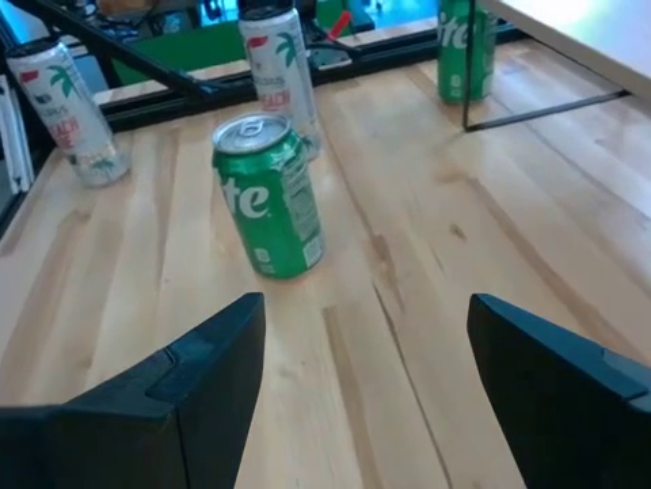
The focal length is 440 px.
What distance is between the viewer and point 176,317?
355 millimetres

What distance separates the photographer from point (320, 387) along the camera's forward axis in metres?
0.29

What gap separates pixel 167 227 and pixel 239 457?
390 mm

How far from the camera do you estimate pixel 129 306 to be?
0.37 metres

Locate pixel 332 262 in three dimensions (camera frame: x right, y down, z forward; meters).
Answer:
(0.007, 0.015, 0.371)

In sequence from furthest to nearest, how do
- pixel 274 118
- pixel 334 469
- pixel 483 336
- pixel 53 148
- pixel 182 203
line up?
pixel 53 148 > pixel 182 203 > pixel 274 118 > pixel 334 469 > pixel 483 336

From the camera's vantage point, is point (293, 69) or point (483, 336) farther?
point (293, 69)

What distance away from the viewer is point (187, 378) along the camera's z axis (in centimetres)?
6.6

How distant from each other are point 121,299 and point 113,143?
8.90 inches

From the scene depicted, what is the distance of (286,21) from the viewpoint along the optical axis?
0.40 m

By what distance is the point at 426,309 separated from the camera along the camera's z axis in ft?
1.05

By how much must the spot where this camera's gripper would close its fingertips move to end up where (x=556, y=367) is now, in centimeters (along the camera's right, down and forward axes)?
(2.5, 0.2, -3.8)

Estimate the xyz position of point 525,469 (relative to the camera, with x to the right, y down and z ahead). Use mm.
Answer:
(38, 43, 83)

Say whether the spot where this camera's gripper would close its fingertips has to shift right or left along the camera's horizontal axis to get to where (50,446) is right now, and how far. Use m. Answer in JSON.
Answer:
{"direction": "left", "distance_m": 0.036}

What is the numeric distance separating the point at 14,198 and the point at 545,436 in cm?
63.0

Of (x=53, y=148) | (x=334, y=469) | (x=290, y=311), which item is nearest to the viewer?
(x=334, y=469)

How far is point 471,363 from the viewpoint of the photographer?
28.3 centimetres

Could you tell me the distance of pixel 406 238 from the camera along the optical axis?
14.85 inches

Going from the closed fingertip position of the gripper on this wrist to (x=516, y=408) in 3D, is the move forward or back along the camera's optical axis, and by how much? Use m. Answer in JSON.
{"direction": "back", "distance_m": 0.024}

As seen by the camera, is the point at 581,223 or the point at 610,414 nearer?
the point at 610,414

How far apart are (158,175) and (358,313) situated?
0.33m

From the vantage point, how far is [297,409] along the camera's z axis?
28.0 centimetres

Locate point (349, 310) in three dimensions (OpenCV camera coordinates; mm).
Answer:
(18, 49, 331)

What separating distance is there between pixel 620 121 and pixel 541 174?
131 millimetres

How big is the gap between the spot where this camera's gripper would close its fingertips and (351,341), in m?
0.21

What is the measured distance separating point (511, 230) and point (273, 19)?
28.0cm
